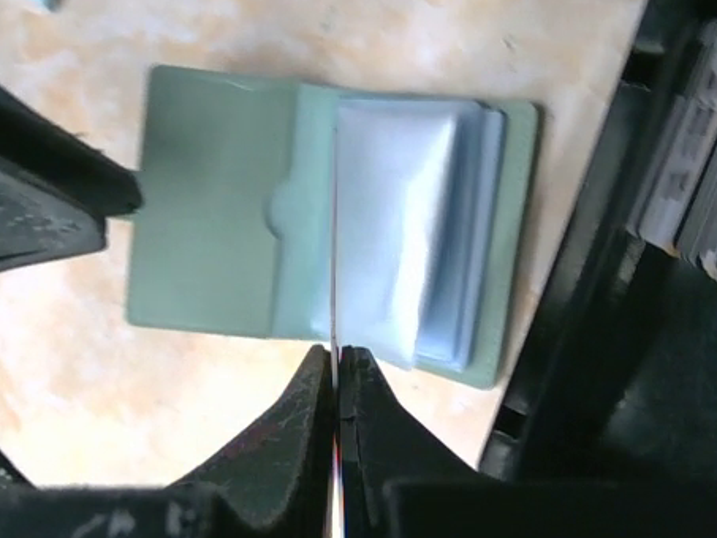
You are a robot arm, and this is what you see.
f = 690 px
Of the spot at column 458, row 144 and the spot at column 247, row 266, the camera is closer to the spot at column 458, row 144.
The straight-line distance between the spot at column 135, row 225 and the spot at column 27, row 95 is 17.2 centimetres.
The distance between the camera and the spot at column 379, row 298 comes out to 25.4 centimetres.
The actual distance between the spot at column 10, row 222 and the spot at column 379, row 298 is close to 12.5 centimetres.
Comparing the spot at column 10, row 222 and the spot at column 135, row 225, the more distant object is the spot at column 135, row 225.
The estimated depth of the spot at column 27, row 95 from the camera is 38.2 centimetres.
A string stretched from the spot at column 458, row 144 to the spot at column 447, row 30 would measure 5.1 centimetres.
